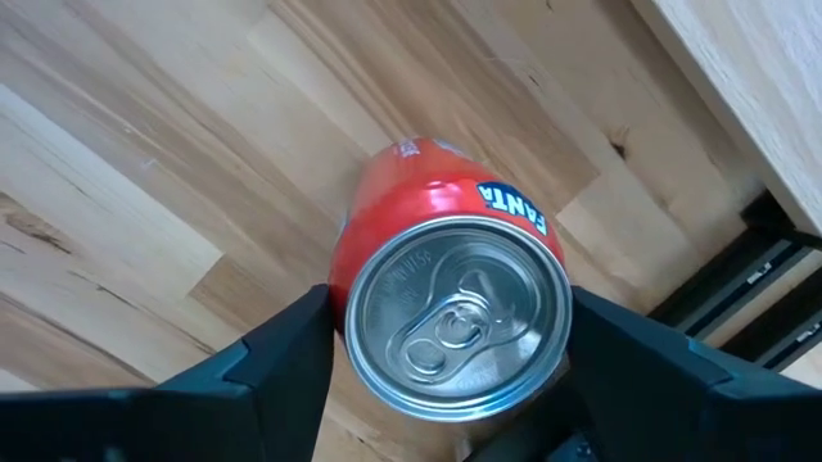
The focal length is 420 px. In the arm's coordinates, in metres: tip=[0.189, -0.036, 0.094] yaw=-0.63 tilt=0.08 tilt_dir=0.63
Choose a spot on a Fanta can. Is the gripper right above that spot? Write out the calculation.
Fanta can: at (442, 308)
Spot straight below the gripper: (459, 302)
Error right in the picture ≈ -0.005 m
Error up in the picture ≈ 0.004 m
Picture right, in the arm's axes = (cos(yaw), sin(yaw)) = (cos(-0.63), sin(-0.63)) = (0.808, -0.589)
Picture up, in the arm's axes = (-sin(yaw), cos(yaw)) = (0.589, 0.808)
Move = error right × picture right + error up × picture up = -0.005 × (0.808, -0.589) + 0.004 × (0.589, 0.808) = (-0.002, 0.006) m
New position = tip + move = (0.189, -0.036) + (-0.002, 0.006) = (0.187, -0.030) m
Length of the move = √((-0.002)² + 0.006²) = 0.006 m
Lined up (within 0.02 m)? 0.006 < 0.02, so yes
